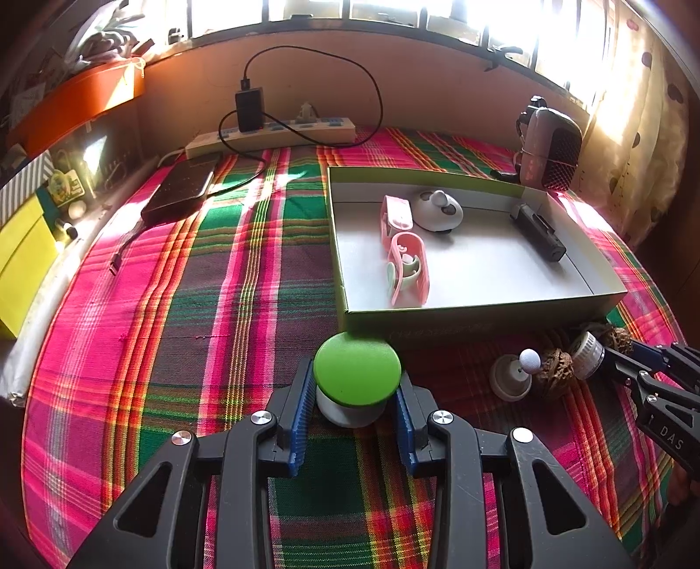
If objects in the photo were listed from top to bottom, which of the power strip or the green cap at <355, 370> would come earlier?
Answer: The power strip.
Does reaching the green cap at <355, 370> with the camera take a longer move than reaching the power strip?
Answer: No.
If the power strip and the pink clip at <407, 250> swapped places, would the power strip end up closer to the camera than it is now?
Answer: Yes.
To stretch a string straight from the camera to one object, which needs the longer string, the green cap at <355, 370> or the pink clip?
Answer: The pink clip.
